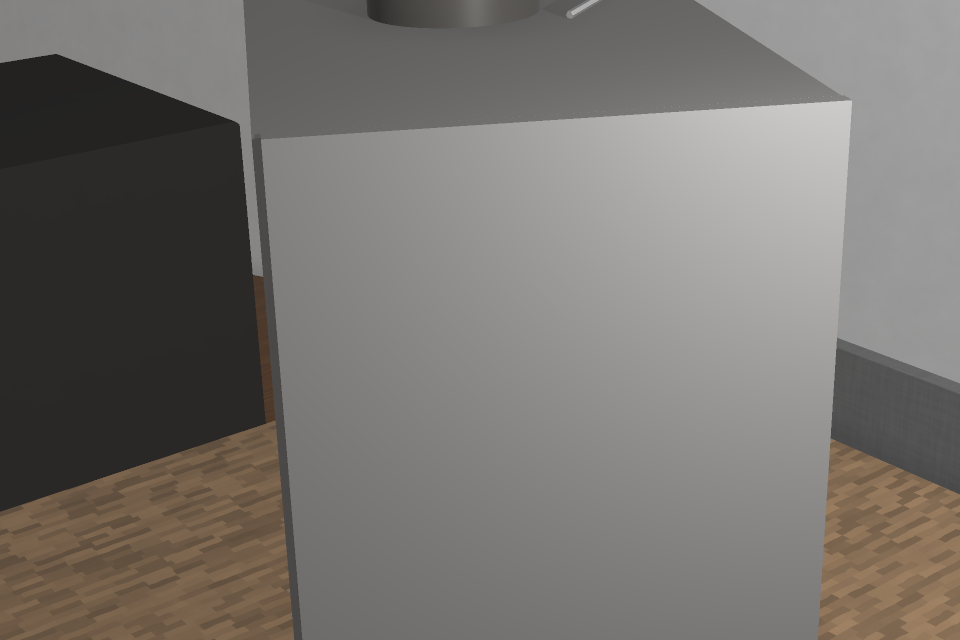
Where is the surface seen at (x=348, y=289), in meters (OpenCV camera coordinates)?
(-0.052, -0.012, 0.612)

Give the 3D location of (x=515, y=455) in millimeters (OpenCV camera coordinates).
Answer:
(15, 57, 650)

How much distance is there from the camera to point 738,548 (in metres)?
0.684

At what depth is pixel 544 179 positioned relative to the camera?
1.992 ft

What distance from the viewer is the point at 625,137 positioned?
606mm

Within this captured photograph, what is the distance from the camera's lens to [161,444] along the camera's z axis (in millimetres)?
2068

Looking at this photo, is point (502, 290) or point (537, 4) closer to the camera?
point (502, 290)

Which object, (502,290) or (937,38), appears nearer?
(502,290)

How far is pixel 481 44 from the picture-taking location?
2.401ft

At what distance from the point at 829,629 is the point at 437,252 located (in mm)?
787

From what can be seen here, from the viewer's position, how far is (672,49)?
27.98 inches

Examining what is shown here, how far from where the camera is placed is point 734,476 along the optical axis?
670mm

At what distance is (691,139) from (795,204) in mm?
53

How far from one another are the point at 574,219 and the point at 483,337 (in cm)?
6.0

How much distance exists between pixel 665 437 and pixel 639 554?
5.7cm

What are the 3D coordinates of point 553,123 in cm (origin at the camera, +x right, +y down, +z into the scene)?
(2.8, -7.6, 59.9)

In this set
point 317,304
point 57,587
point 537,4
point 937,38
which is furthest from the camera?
point 937,38

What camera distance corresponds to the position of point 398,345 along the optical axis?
62.4 cm

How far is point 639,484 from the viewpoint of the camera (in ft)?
2.180

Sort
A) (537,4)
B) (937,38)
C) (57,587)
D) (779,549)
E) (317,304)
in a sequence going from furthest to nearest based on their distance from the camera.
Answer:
(937,38) > (57,587) > (537,4) > (779,549) > (317,304)

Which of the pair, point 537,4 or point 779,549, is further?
point 537,4

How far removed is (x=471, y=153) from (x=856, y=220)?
2.558m

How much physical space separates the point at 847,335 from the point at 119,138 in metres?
1.708
